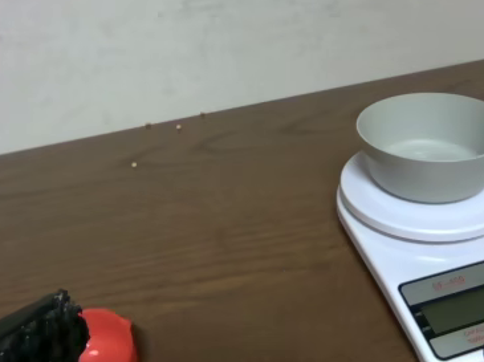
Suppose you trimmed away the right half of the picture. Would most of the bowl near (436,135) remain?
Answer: no
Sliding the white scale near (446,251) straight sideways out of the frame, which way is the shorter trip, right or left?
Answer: right
